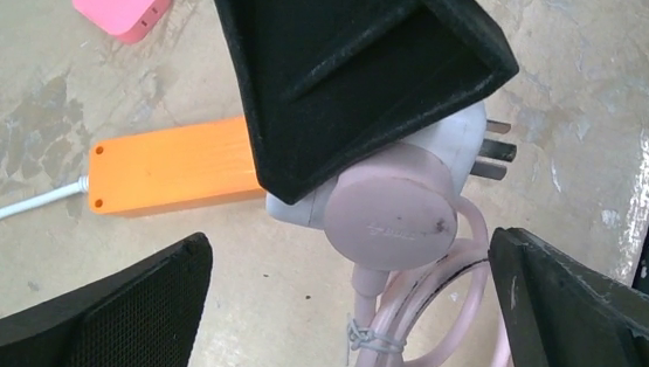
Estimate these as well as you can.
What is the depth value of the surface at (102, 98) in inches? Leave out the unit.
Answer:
15.7
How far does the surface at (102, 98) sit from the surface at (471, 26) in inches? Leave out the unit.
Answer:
14.6
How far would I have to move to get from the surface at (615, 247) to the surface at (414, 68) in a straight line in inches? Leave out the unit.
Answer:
9.9
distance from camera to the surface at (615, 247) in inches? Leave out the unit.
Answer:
11.4
